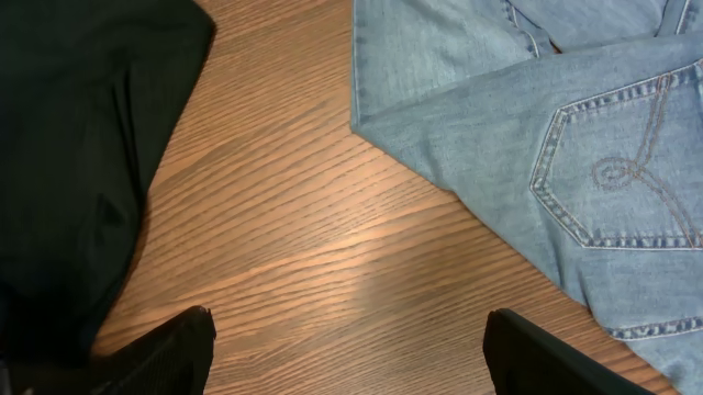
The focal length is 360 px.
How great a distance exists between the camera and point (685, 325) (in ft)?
0.830

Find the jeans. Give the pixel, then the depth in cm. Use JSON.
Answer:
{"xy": [527, 165], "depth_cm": 27.9}

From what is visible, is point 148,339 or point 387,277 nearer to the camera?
point 148,339

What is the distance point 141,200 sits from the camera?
1.126ft

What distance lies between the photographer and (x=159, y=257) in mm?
337

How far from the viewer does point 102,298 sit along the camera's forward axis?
340 millimetres

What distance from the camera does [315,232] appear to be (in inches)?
12.52

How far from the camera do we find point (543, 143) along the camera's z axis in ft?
0.909

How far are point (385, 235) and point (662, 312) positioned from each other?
20.9 cm

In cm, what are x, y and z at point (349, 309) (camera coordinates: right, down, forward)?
(0.1, 9.9, 31.0)

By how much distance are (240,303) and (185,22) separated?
0.274 metres

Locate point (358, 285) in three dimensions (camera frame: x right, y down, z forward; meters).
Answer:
(0.009, 0.078, 0.310)

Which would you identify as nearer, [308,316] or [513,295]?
[513,295]

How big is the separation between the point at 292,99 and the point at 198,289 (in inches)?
7.75

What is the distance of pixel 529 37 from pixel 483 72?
46mm

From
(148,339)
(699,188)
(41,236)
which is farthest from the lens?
(41,236)

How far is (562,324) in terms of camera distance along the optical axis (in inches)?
11.25

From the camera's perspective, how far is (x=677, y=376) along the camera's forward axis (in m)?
0.263
